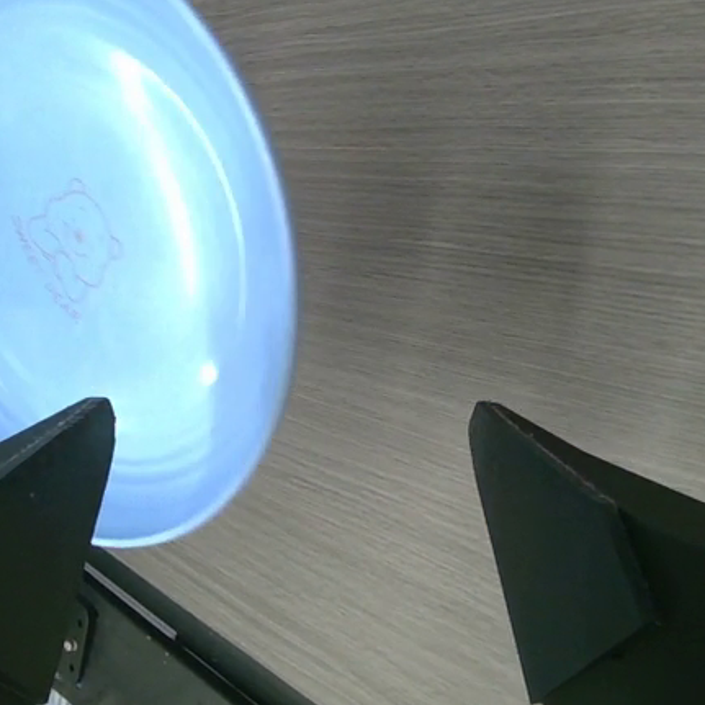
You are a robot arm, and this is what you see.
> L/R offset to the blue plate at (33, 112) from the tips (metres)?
left: 0.083 meters
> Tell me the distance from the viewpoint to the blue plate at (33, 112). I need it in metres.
0.203 meters
